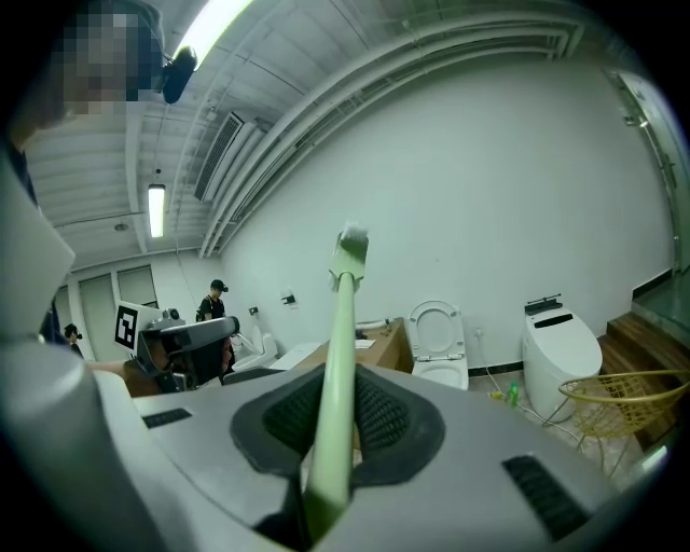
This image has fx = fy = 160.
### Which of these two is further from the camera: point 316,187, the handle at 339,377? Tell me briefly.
Point 316,187, by depth.

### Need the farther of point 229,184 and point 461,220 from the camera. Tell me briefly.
It would be point 229,184.

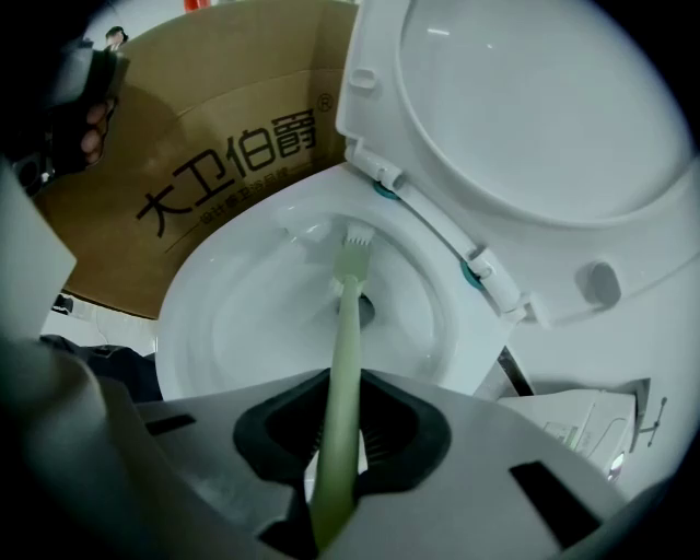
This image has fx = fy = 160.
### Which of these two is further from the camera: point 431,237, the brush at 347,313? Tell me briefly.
Point 431,237, by depth.

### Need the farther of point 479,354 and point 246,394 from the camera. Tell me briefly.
It would be point 479,354.

